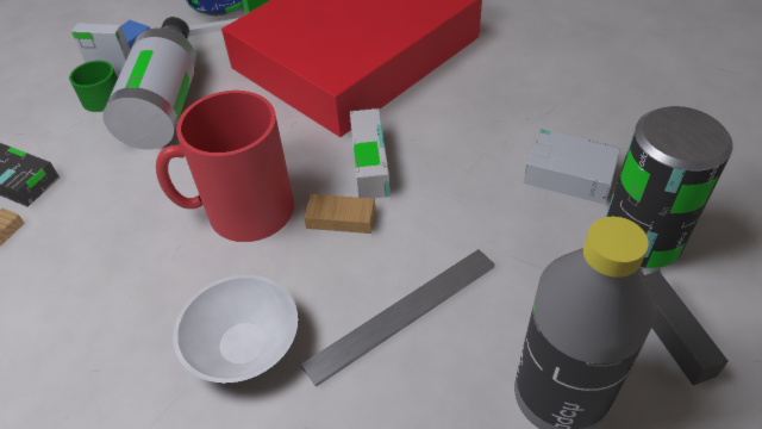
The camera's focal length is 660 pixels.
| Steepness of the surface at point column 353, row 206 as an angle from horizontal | 0 degrees |
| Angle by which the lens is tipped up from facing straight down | 41 degrees |
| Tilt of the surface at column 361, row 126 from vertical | 90 degrees |
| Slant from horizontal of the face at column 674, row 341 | 89 degrees |
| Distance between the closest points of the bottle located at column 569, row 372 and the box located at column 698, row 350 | 56 millimeters |
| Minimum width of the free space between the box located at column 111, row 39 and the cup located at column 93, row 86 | 10 millimeters |
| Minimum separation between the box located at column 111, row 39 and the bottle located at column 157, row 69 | 13 millimeters |
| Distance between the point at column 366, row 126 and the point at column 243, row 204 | 149 millimeters |
